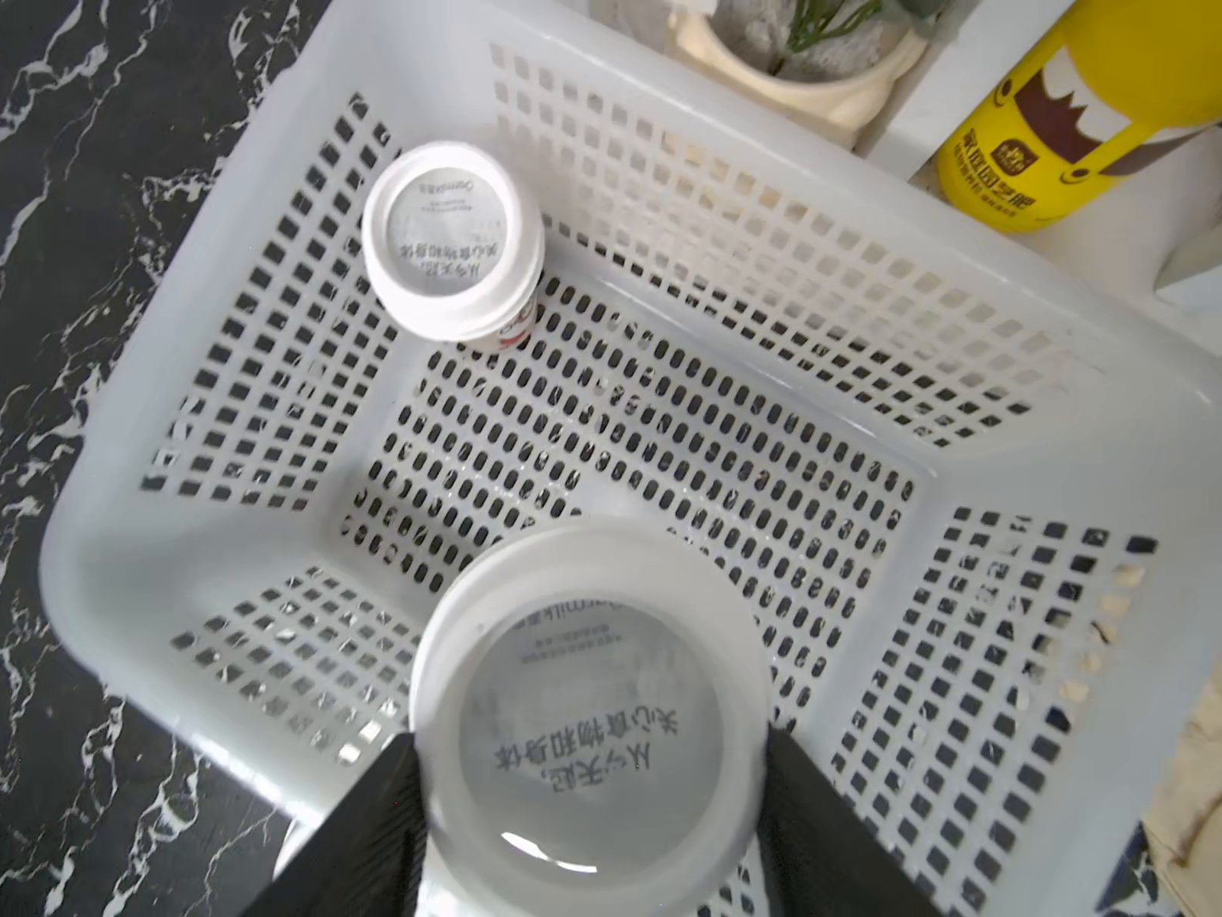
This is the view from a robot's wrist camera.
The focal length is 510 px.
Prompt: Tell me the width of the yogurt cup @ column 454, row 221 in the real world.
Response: It's about 6.9 cm across.

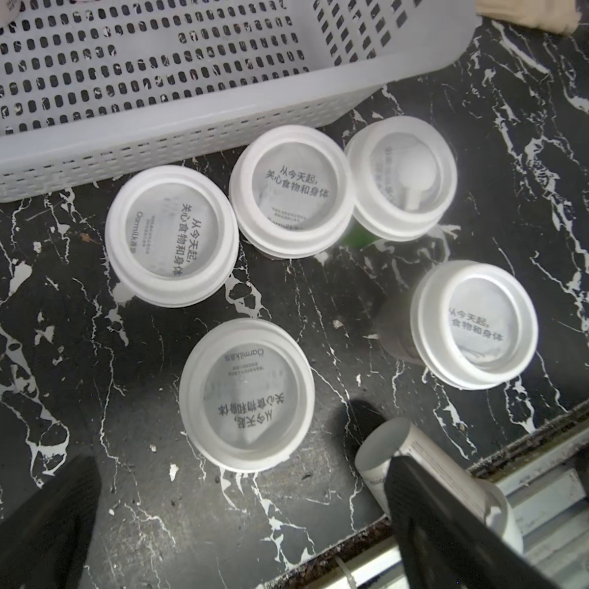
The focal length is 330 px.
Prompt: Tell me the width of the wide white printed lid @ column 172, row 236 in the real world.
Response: It's about 6.6 cm across.

